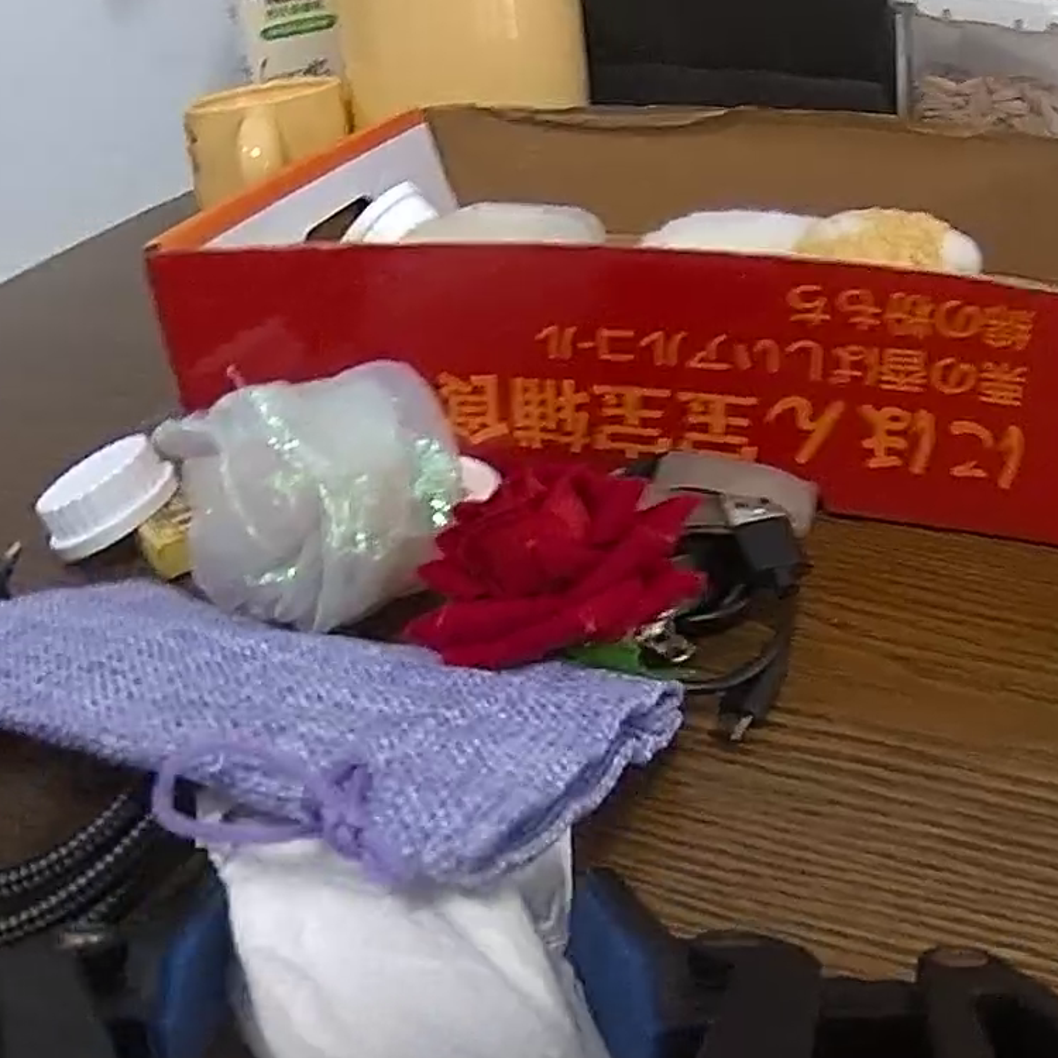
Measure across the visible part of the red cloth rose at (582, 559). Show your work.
True size: about 5.0 cm
Edge pixels: (421, 574), (673, 552)
Size in the image = sqrt((673 - 421)^2 + (574 - 552)^2) = 253 px
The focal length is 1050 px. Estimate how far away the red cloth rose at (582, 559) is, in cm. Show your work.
Distance = focal length * true size / size in the image = 1050 * 5.0 / 253 = 20.8 cm
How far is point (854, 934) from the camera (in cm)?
16.3
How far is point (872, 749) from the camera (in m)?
0.196
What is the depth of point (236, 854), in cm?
12.2
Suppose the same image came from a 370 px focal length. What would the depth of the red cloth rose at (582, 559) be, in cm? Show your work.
Distance = focal length * true size / size in the image = 370 * 5.0 / 253 = 7.3 cm
